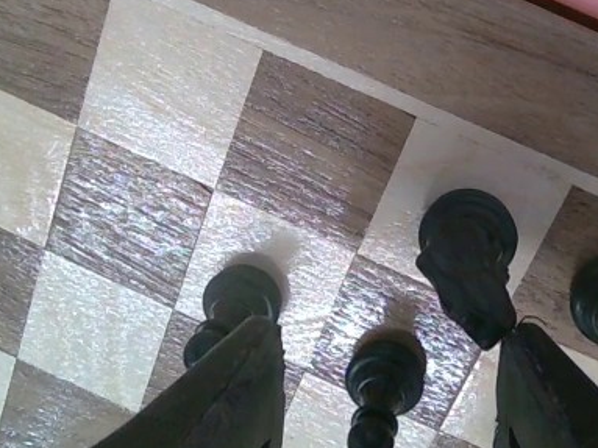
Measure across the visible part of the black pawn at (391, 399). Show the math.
Physical size ≈ 1.3 cm
Edge pixels: (352, 399), (419, 399)
Size in pixels = 419 - 352 = 67 px
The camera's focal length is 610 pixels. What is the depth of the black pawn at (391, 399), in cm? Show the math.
Distance = focal length × physical size / size in pixels = 610 × 1.3 / 67 = 11.8 cm
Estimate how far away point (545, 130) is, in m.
0.11
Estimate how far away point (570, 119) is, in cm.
10.7
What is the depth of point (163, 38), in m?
0.11
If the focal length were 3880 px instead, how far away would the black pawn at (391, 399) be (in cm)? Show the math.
Distance = focal length × physical size / size in pixels = 3880 × 1.3 / 67 = 75.3 cm
